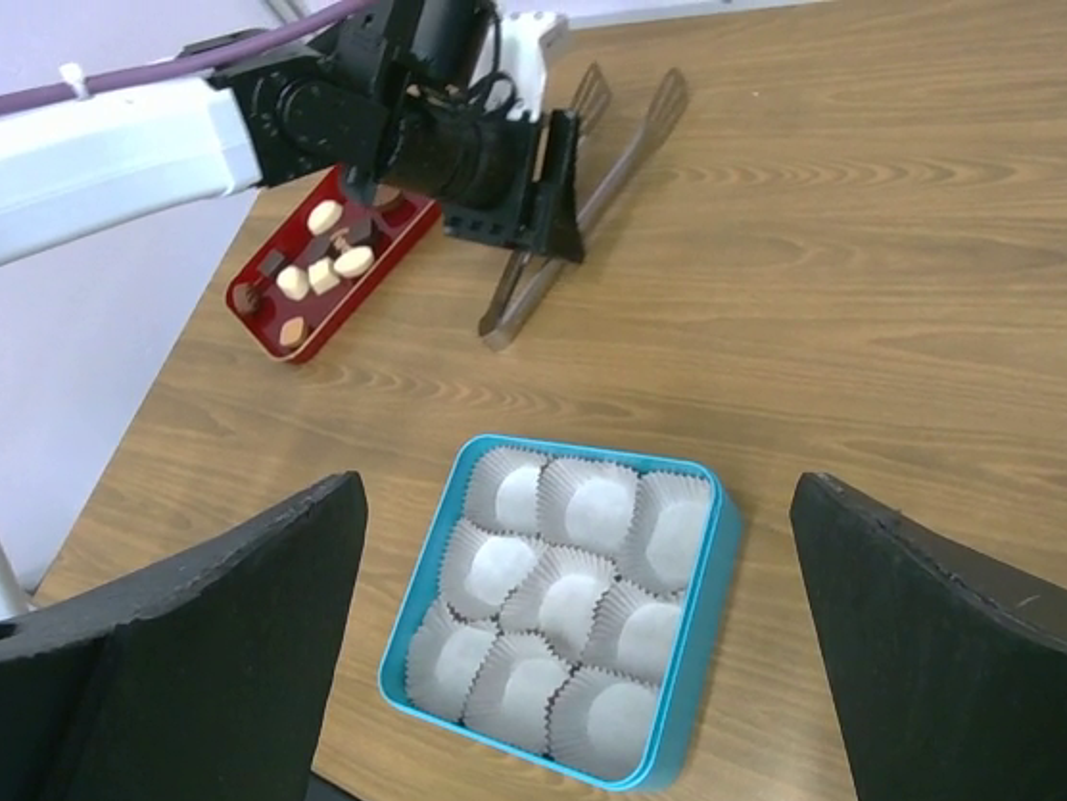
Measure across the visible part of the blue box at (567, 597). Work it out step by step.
Physical size ≈ 19.6 cm
Edges: (425, 547), (711, 648)
Size in the image = √((711 − 425)² + (648 − 547)²) = 303 px
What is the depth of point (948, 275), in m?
0.477
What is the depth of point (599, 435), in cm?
53.8
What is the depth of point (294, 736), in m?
0.116
